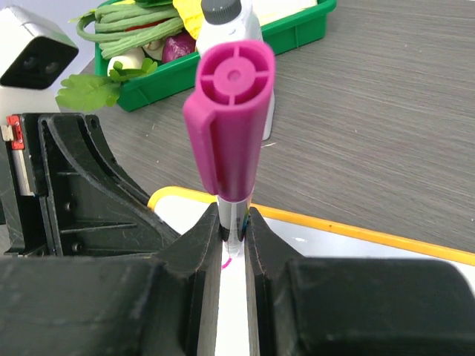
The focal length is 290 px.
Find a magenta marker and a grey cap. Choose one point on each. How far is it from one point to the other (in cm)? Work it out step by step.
Magenta marker: pixel (225, 111), depth ≈ 5.6 cm
Grey cap: pixel (218, 11), depth ≈ 24.6 cm
Difference across the image ≈ 13.0 cm
Depth difference = 24.6 − 5.6 = 19.0 cm
Total distance = √(difference across the image² + depth difference²) = √(13.0² + 19.0²) = 23.0 cm
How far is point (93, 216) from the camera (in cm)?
19.9
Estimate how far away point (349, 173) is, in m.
0.339
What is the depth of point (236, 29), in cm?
25.1
